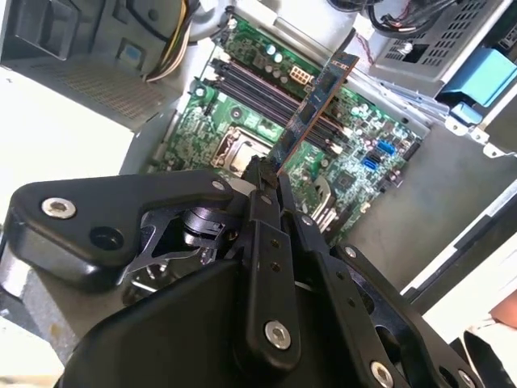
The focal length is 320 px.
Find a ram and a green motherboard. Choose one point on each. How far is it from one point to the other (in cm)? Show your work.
Ram: pixel (316, 104), depth ≈ 15.5 cm
Green motherboard: pixel (241, 121), depth ≈ 34.7 cm
Offset in the image plane ≈ 5.7 cm
Depth offset = 34.7 − 15.5 = 19.2 cm
Straight-line distance = √(offset in the image plane² + depth offset²) = √(5.7² + 19.2²) = 20.0 cm
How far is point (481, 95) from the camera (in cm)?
19.5
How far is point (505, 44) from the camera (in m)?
0.187
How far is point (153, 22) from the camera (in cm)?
31.2
